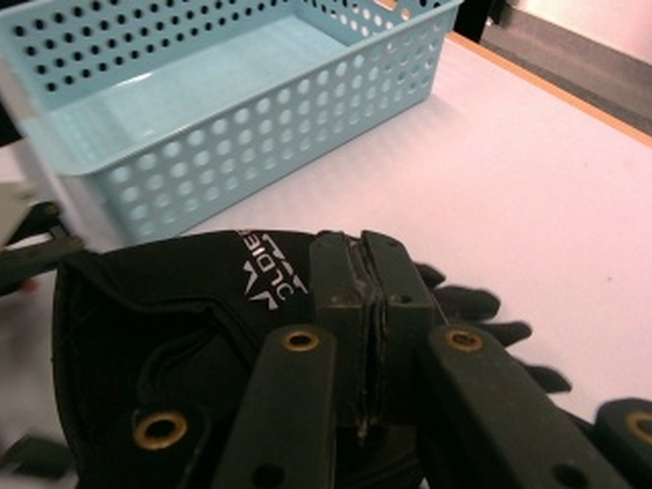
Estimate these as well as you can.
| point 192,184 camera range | 26.7 cm. |
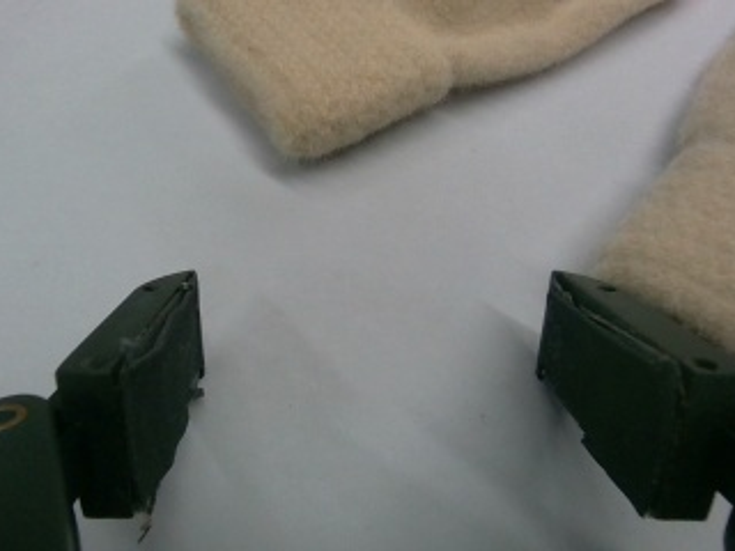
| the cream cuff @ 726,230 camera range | 10.2 cm. |
